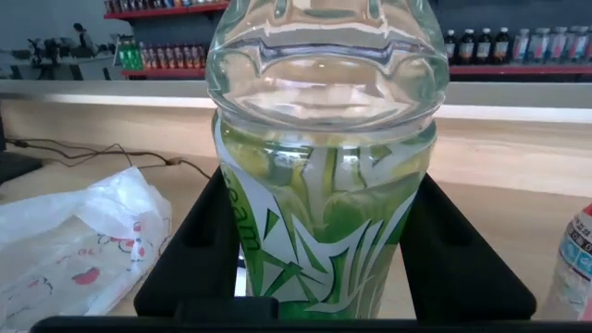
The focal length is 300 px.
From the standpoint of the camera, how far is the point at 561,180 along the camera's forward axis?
47.3cm

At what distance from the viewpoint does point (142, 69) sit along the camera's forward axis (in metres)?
2.190

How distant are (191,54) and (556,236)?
2219 mm

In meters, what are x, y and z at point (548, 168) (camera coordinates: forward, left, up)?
(0.469, -0.394, -0.002)

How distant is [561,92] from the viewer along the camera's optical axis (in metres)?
0.411

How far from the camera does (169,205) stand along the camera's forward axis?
19.30 inches

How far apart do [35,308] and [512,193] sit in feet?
2.232

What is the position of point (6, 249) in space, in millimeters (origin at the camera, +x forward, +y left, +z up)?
(433, 420, -118)

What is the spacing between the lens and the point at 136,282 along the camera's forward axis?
1.178 feet

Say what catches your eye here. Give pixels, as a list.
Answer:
- bottle [323,176]

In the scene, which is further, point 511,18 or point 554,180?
point 511,18

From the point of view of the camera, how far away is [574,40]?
148.4 centimetres

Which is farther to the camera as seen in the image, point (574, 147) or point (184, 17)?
point (184, 17)

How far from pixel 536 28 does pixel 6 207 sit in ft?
7.583

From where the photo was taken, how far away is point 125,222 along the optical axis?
461 millimetres

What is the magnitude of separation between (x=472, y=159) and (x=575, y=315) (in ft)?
1.023

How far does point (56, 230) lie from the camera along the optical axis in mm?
476

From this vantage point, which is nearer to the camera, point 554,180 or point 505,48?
point 554,180
